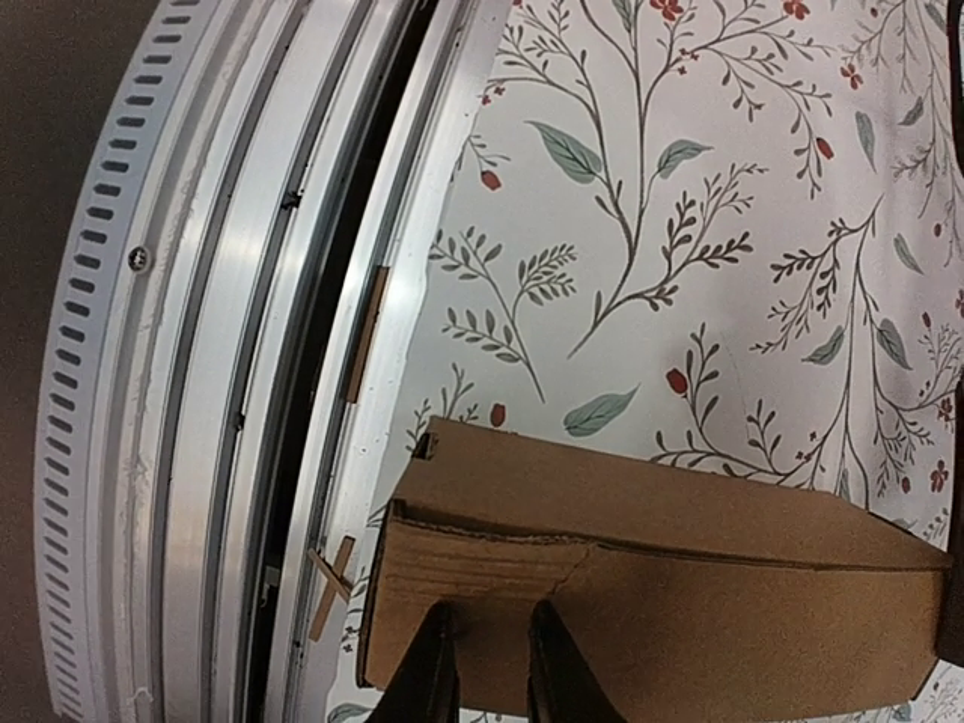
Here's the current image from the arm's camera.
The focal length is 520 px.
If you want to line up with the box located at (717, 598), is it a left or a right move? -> right
